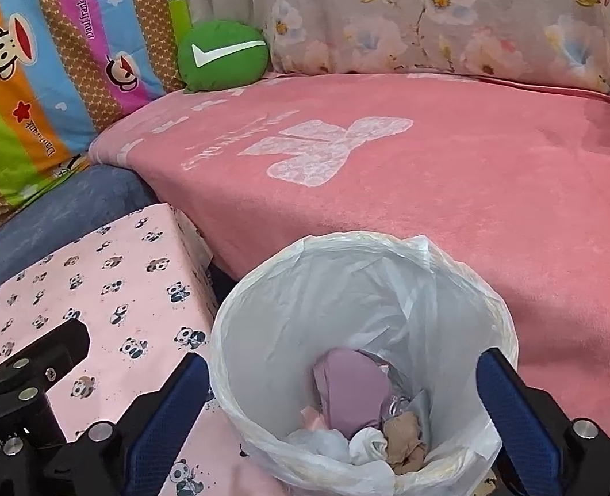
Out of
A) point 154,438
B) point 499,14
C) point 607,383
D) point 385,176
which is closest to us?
point 154,438

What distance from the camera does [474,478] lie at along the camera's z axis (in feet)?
0.730

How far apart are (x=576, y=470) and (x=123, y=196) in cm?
95.2

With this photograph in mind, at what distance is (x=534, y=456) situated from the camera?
0.198 feet

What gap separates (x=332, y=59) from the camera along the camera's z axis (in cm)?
107.2

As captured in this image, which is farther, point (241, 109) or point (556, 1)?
point (241, 109)

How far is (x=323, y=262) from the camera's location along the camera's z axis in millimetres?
366

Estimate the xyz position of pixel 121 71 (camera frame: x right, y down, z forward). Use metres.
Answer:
(-0.649, -0.608, 1.010)

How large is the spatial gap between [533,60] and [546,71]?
0.041 m

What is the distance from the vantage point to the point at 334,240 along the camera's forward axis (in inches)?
13.99

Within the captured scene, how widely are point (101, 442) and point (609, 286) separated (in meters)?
0.364

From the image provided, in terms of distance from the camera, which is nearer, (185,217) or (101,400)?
(101,400)

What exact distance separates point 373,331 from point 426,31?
801 mm

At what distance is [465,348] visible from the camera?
1.030 feet

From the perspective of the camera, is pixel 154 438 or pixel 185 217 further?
pixel 185 217

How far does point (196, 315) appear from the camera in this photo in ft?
1.210

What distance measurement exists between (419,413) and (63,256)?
2.081 ft

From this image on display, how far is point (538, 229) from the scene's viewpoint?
31.0 cm

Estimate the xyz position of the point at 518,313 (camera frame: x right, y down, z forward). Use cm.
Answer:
(18.9, 5.8, 27.3)

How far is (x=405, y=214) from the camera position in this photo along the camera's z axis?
1.217 ft

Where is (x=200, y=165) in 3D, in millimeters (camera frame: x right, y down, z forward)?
(-187, -146, 603)

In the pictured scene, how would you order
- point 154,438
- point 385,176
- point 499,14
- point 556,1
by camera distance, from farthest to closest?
point 499,14 > point 556,1 > point 385,176 > point 154,438

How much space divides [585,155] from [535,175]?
4.90 inches
